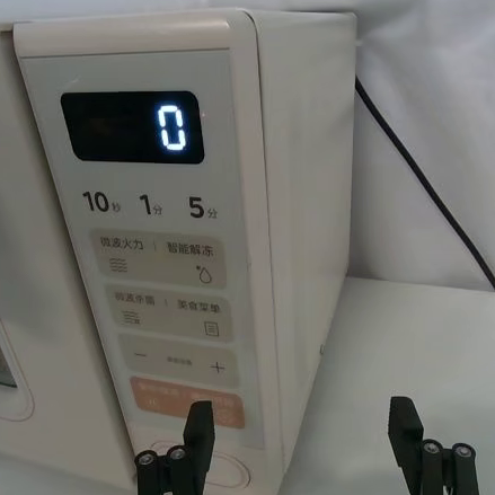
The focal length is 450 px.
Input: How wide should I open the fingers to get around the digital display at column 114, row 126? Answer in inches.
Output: 0.9 inches
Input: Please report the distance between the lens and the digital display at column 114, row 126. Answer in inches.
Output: 6.1 inches
